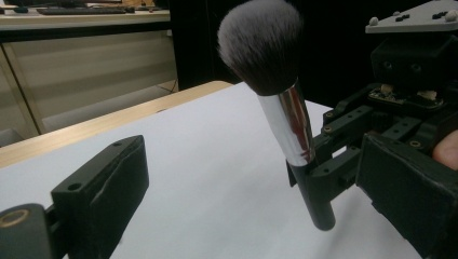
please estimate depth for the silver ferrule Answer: 0.110 metres
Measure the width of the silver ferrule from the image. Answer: 0.019 metres
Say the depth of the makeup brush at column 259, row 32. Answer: 0.087 metres
